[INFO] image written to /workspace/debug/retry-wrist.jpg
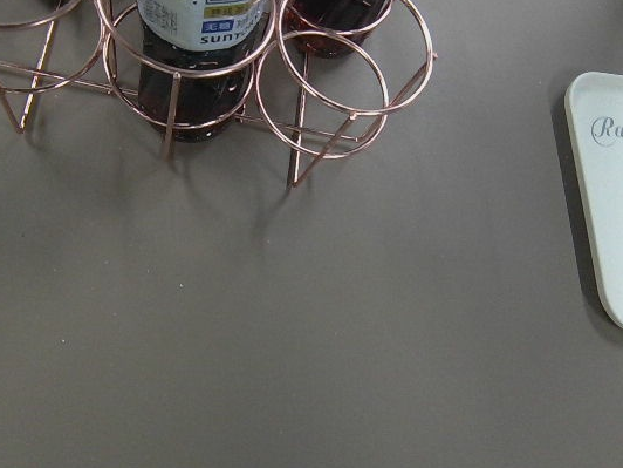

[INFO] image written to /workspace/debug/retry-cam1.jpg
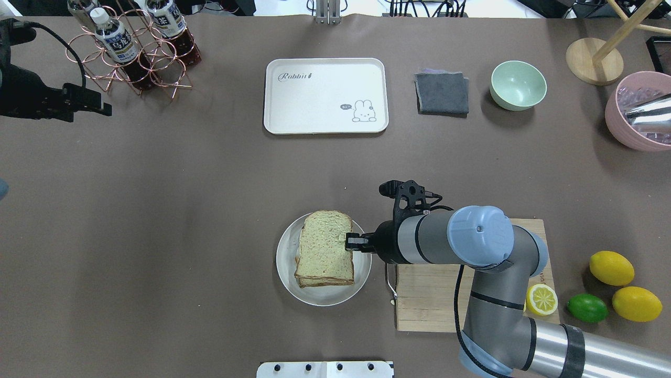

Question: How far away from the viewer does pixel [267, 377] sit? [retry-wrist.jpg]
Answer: 34.3 cm.

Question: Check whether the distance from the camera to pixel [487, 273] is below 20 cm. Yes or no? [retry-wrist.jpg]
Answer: No.

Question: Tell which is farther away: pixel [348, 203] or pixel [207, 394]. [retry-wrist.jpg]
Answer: Pixel [348, 203].

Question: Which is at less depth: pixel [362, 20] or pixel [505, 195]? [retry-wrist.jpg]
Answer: Pixel [362, 20].

